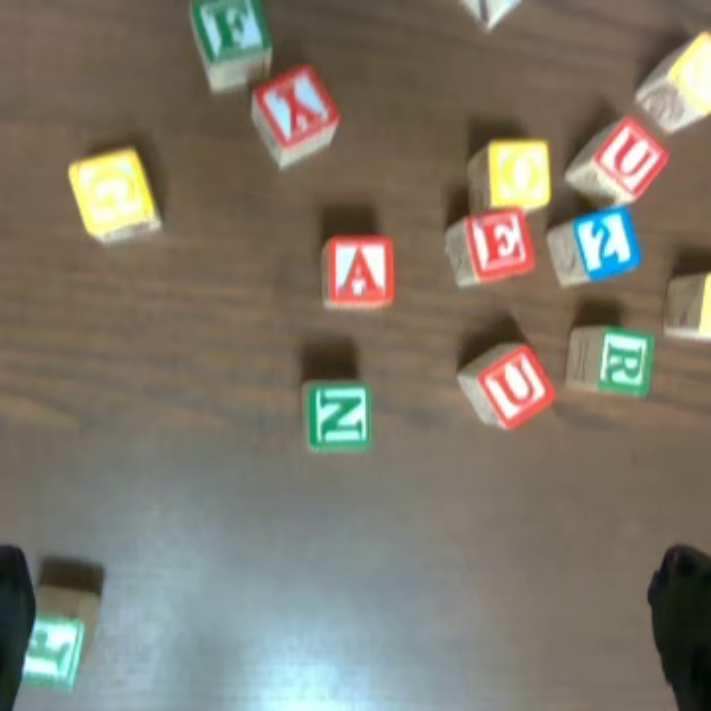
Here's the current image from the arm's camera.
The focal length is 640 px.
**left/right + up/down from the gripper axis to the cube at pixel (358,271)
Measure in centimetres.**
The sideways and vertical offset from the gripper's axis to the cube at pixel (358,271) is 1.0 centimetres to the right and 2.2 centimetres down.

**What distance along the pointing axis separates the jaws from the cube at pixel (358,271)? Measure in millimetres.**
Along where the gripper points, the separation between its tips and the cube at pixel (358,271) is 209 millimetres.

